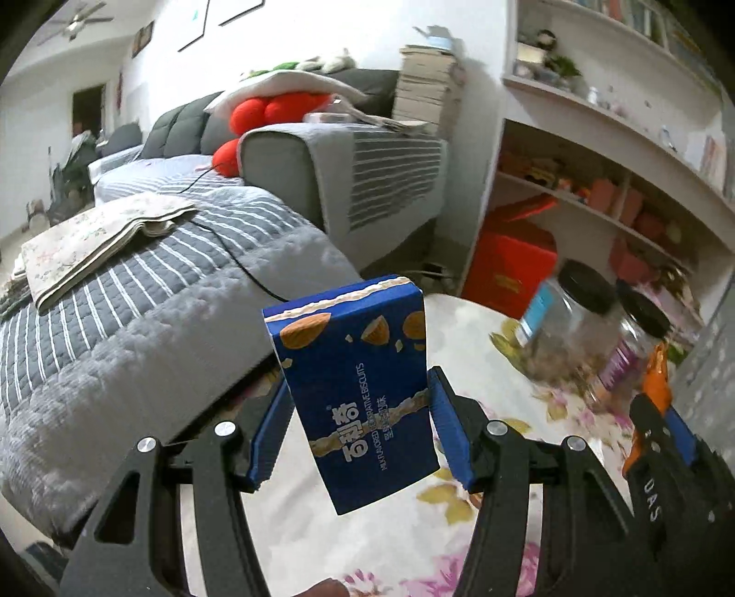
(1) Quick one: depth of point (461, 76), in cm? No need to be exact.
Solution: 75 cm
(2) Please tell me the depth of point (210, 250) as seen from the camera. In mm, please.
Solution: 307 mm
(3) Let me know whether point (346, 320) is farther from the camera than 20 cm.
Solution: no
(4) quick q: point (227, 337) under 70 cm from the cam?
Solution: yes
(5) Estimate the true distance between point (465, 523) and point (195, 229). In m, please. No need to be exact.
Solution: 0.49 m
